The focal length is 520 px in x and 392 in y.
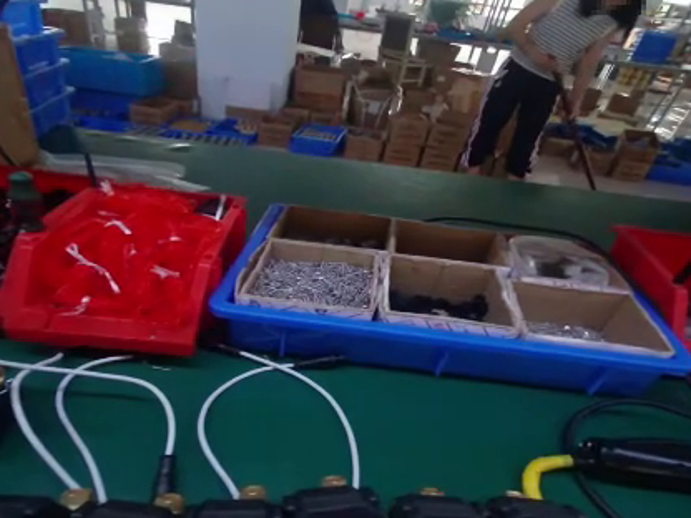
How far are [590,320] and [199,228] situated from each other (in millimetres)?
444

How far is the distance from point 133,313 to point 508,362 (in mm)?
336

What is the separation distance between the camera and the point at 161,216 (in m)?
0.51

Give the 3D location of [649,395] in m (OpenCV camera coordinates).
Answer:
(0.290, 0.173, 0.480)

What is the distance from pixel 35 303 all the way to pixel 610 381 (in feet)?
1.69

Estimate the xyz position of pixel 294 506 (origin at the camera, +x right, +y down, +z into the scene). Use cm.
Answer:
(-2.8, 17.8, 26.6)

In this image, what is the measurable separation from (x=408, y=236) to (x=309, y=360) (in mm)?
271

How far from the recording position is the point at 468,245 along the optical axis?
26.64 inches

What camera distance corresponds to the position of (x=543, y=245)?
64.2 cm

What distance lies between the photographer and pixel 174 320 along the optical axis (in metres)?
0.43

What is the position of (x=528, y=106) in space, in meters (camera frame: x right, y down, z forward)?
(0.904, -0.987, 2.696)

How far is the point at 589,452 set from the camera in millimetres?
389

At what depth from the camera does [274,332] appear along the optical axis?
46.4 cm

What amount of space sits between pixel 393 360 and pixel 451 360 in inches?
2.11

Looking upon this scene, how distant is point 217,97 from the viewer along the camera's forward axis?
345.7 cm

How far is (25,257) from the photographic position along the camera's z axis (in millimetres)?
439

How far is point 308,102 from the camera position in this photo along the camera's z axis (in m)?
3.61
